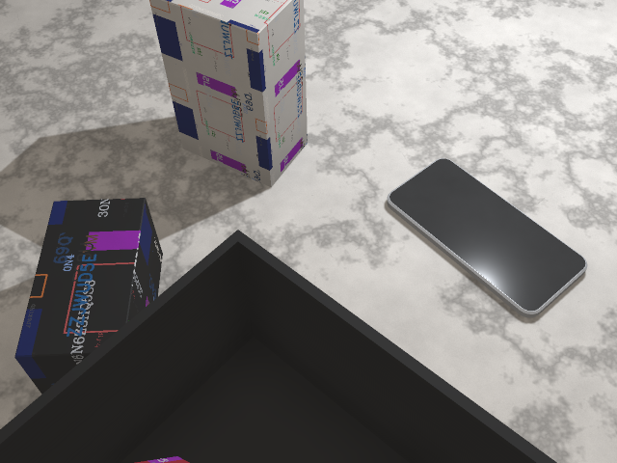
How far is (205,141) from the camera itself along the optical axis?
61.5cm

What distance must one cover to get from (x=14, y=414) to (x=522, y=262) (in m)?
0.39

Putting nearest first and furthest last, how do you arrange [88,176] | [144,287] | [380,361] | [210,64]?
1. [380,361]
2. [144,287]
3. [210,64]
4. [88,176]

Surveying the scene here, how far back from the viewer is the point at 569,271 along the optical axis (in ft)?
1.78

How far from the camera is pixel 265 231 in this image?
1.916 feet

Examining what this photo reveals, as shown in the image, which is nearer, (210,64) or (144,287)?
(144,287)

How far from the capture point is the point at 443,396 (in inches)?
14.41

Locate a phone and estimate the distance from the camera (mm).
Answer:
[488,236], 566 mm

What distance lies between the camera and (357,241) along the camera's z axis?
1.888 ft

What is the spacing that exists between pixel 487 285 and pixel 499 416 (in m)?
0.10

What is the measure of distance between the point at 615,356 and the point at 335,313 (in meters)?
0.24

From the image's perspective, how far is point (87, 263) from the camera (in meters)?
0.48

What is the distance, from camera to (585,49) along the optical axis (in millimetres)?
721

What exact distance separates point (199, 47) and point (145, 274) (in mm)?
175

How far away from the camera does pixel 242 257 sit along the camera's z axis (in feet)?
1.44

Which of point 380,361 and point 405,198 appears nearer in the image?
point 380,361

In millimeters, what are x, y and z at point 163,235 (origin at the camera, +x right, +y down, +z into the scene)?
(-121, 4, 583)

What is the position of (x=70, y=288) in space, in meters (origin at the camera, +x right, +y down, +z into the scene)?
(-0.158, 0.038, 0.466)
